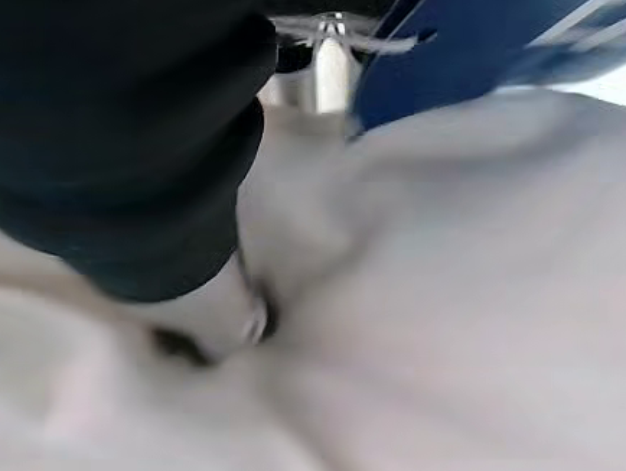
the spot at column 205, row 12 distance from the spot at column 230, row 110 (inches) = 0.8
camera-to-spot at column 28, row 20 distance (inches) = 3.3
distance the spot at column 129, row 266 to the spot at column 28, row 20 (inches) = 2.3
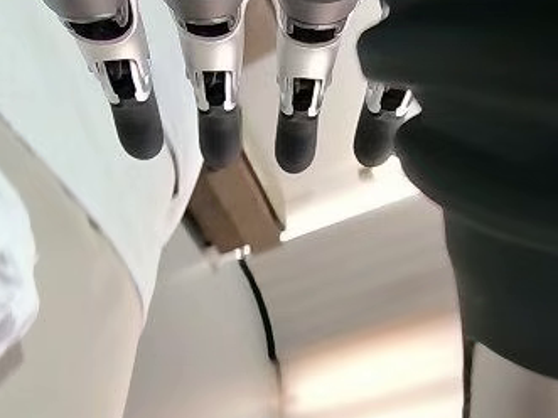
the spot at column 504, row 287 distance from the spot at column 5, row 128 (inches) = 20.2
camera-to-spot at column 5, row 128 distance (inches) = 19.3
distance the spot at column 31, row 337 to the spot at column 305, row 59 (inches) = 15.0
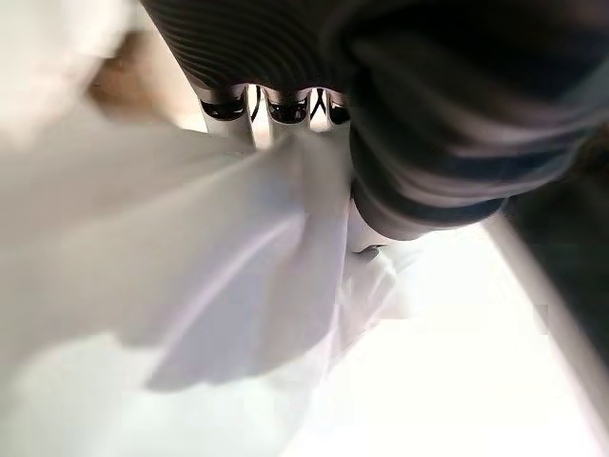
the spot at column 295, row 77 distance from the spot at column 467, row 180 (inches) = 2.0
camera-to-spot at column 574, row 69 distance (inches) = 1.9
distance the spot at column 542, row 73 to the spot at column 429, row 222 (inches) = 1.9
